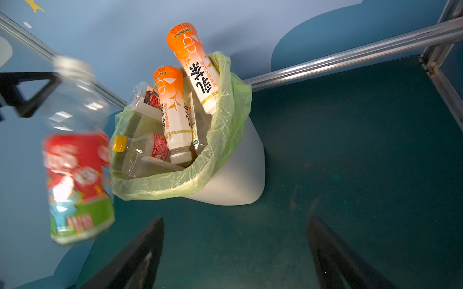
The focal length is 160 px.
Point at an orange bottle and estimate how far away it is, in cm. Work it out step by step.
Pixel: (184, 43)
Edge pixels: (187, 74), (210, 61)
Span in pixels = √((210 - 187)² + (74 - 61)²) = 26 px
Physical span ≈ 4.7 cm
Depth = focal length × physical span / span in pixels = 160 × 4.7 / 26 = 28.9 cm
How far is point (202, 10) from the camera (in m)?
0.438
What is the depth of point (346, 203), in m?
0.357
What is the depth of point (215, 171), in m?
0.221
